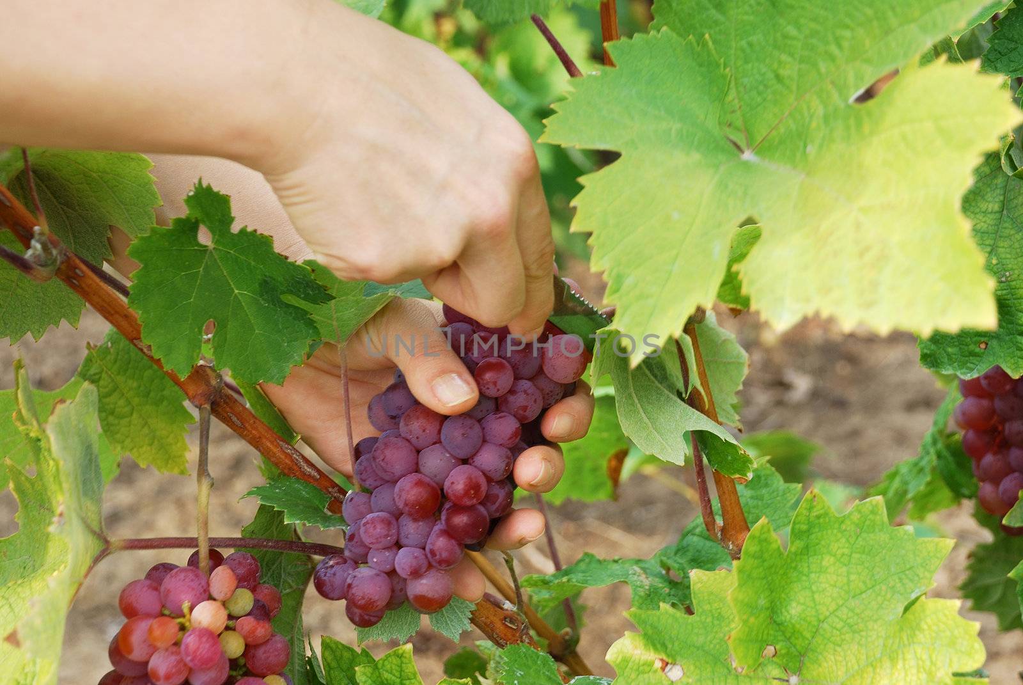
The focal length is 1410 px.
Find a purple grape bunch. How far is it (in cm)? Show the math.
Pixel: (442, 471)
Edge pixels: (347, 615), (546, 333)
Size in pixels = √((546 - 347)² + (615 - 333)²) = 345 px
True size ≈ 13.7 cm
Distance from the camera = focal length × true size / size in pixels = 1410 × 13.7 / 345 = 56.0 cm
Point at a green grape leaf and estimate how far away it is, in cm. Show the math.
Pixel: (811, 611)
Edge pixels: (611, 648), (958, 602)
Size in pixels = √((958 - 611)² + (648 - 602)²) = 350 px
True size ≈ 12.7 cm
Distance from the camera = focal length × true size / size in pixels = 1410 × 12.7 / 350 = 51.2 cm
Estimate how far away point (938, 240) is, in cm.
41.3
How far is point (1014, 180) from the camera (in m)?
0.555
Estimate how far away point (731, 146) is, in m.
0.486
